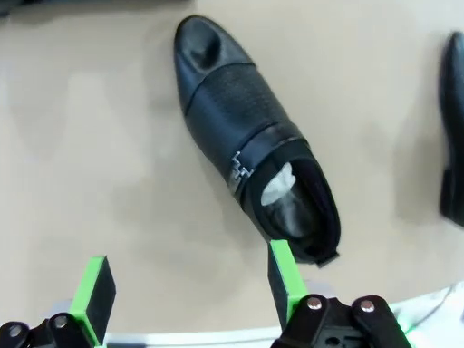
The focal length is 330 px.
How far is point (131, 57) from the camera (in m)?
0.340
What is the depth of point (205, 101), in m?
0.306
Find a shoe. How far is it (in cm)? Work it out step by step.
Pixel: (239, 124)
Edge pixels: (216, 167), (289, 118)
Size in pixels = √((289 − 216)² + (167 − 118)²) = 88 px
True size ≈ 8.3 cm
Depth = focal length × true size ÷ size in pixels = 330 × 8.3 ÷ 88 = 31.1 cm
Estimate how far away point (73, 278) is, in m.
0.366
